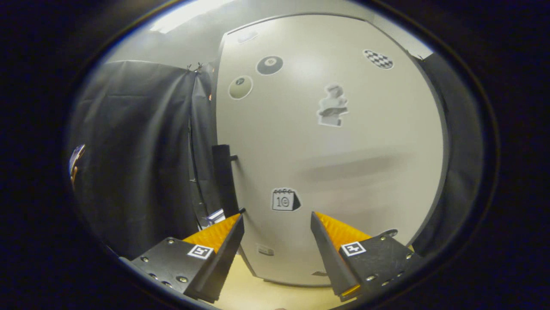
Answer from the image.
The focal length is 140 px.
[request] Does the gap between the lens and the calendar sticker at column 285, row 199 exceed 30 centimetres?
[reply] no
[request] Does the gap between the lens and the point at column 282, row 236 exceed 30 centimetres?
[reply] no
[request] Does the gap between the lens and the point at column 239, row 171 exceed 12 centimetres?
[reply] yes
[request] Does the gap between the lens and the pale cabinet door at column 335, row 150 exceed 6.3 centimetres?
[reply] yes
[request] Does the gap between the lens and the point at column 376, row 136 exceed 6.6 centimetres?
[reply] yes
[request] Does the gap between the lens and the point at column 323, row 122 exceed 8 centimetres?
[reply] yes
